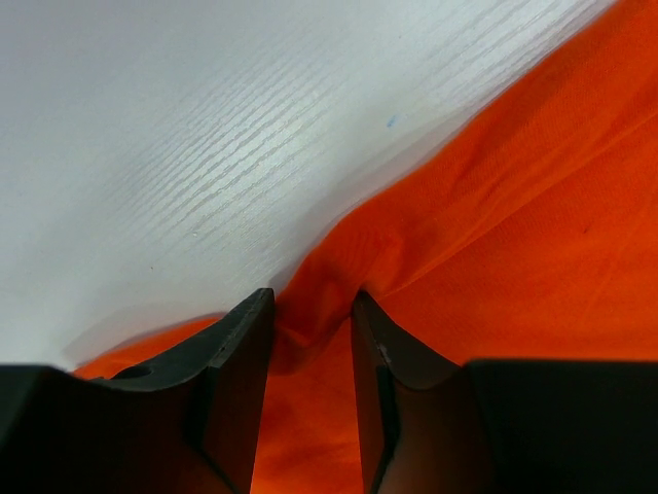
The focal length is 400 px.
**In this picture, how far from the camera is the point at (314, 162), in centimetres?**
14 cm

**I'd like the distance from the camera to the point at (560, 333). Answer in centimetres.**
15 cm

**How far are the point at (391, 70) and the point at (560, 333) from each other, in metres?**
0.11 m

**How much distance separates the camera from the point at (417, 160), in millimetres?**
137 mm

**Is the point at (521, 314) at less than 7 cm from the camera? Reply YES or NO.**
NO

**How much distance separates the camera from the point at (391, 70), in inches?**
5 in

